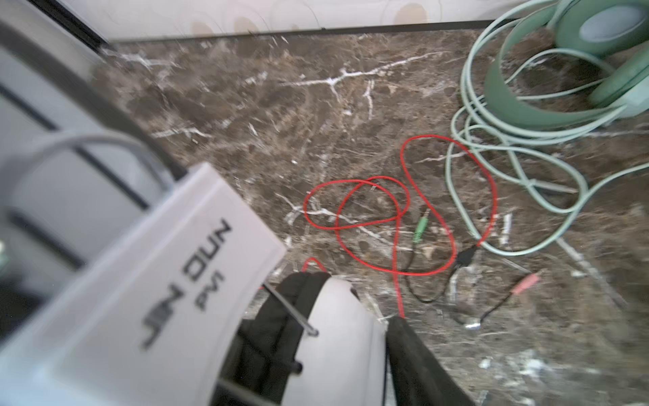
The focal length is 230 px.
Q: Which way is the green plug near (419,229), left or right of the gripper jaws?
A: right
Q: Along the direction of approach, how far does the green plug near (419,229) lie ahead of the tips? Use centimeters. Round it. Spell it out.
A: nineteen centimetres
